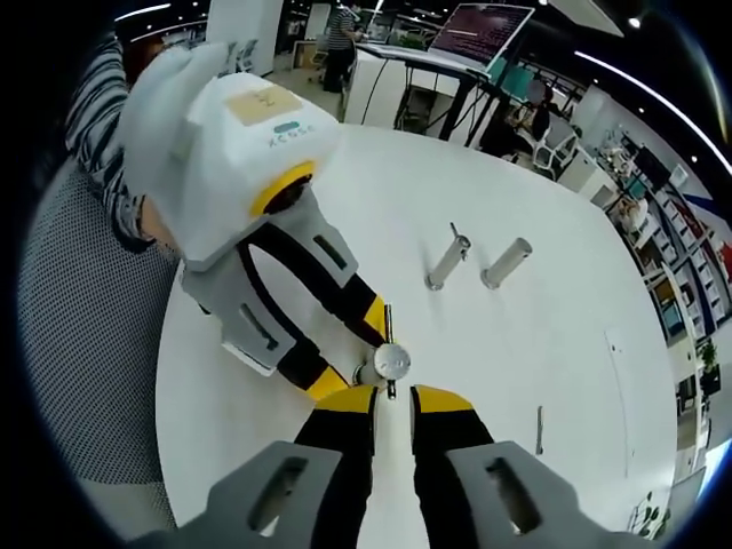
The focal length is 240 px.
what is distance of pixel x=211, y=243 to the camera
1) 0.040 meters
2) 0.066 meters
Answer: 2
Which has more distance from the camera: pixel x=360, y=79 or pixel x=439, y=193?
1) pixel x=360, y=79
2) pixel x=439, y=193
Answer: 1
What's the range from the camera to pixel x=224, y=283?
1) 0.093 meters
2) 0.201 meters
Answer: 1
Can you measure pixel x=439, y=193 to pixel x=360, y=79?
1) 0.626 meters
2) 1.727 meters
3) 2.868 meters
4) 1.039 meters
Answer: 2
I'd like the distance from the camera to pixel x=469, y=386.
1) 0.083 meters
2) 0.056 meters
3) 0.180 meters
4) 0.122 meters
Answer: 3
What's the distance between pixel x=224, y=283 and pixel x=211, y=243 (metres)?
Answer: 0.033 meters
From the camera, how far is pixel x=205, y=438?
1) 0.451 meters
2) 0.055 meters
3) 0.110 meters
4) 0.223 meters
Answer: 3
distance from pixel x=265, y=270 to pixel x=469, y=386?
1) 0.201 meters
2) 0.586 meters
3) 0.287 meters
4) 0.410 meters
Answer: 1
